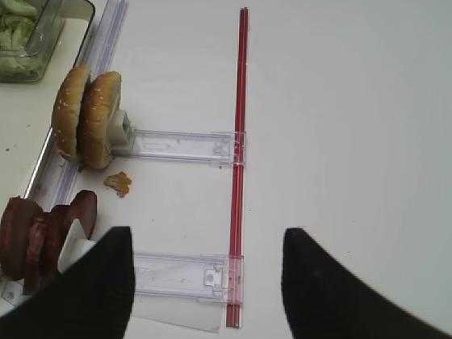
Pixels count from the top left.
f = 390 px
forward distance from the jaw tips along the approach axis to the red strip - 24 centimetres
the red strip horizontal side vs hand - right
